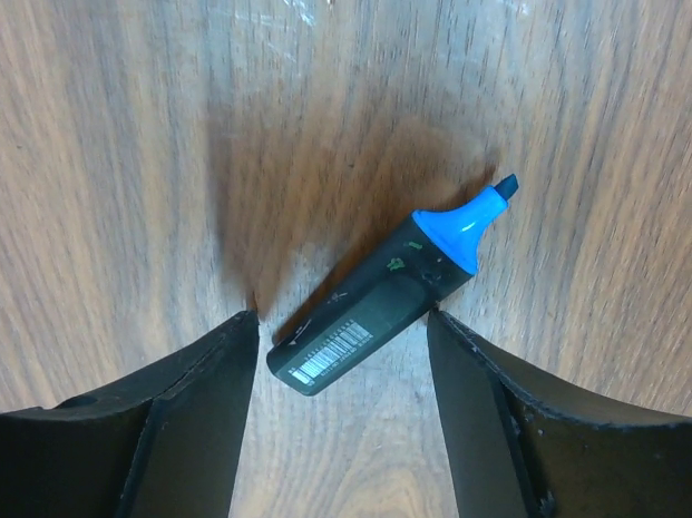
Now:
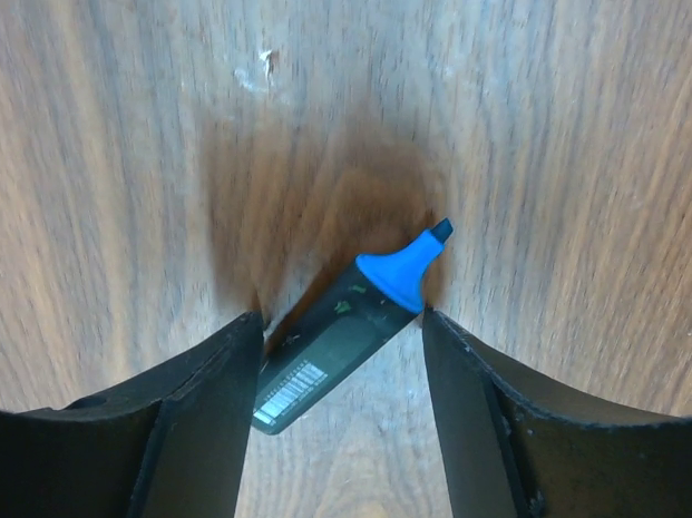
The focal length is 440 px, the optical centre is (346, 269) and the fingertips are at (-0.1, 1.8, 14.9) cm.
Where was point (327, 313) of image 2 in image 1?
[379, 270]
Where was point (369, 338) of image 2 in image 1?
[420, 298]
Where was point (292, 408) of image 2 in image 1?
[332, 368]
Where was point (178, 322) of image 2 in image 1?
[218, 276]
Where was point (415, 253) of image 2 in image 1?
[475, 210]
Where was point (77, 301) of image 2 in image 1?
[115, 250]
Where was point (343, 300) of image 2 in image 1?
[397, 257]
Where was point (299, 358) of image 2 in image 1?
[345, 316]
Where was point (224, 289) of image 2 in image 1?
[268, 241]
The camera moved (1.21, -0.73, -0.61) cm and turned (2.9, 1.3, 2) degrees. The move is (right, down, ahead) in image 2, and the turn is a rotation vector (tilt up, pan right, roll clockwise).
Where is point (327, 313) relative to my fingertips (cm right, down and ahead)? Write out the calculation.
Same point in image 1: (379, 270)
Lens distortion: small
Without the rotation = (379, 270) rotated by (-2.9, -1.3, -2) degrees = (369, 291)
Parallax in x = 369 − 327 = 42 px
Pixels from centre = 369 − 346 = 23 px
Depth = (focal length × move right − pixels from centre × move ahead) / parallax = (440 × 1.21 − 23 × (-0.61)) / 42 = (532.4 − (-14.03)) / 42 = 546.43 / 42 = 13.0 cm
Right of the camera = (x − centre x) × depth / focal length = (327 − 346) × 13.0 / 440 = -0.6 cm
Down from the camera = (y − centre y) × depth / focal length = (313 − 269) × 13.0 / 440 = 1.3 cm
From the fingertips = (right, down, depth) − fingertips = (-0.6, 1.3, 13.0) − (-0.1, 1.8, 14.9) = (-0.5, -0.5, -1.9) cm
Between the fingers? no
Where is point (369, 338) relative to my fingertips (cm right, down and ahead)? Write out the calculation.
Same point in image 1: (420, 298)
Lens distortion: small
Without the rotation = (420, 298) rotated by (-2.9, -1.3, -2) degrees = (411, 318)
Parallax in x = 411 − 369 = 42 px
Pixels from centre = 411 − 346 = 65 px
Depth = (focal length × move right − pixels from centre × move ahead) / parallax = (440 × 1.21 − 65 × (-0.61)) / 42 = (532.4 − (-39.65)) / 42 = 572.05 / 42 = 13.6 cm
Right of the camera = (x − centre x) × depth / focal length = (369 − 346) × 13.6 / 440 = 0.7 cm
Down from the camera = (y − centre y) × depth / focal length = (338 − 269) × 13.6 / 440 = 2.1 cm
From the fingertips = (right, down, depth) − fingertips = (0.7, 2.1, 13.6) − (-0.1, 1.8, 14.9) = (0.8, 0.3, -1.3) cm
Between the fingers? yes
